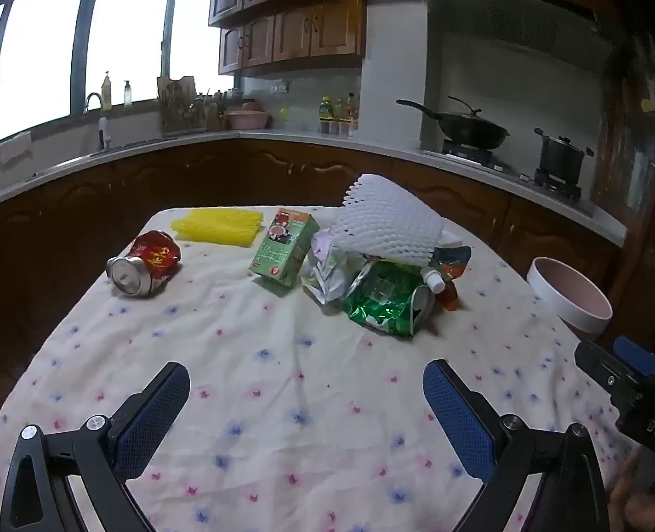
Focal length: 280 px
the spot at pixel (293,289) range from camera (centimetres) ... 31.6
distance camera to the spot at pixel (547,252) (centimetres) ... 74.0
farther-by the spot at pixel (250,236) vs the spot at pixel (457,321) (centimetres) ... 11.8
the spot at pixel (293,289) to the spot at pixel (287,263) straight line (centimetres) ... 3.3
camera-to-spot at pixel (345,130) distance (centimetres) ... 138.0
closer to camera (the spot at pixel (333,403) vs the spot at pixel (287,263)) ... spot at pixel (333,403)
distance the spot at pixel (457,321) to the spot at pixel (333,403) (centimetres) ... 17.7
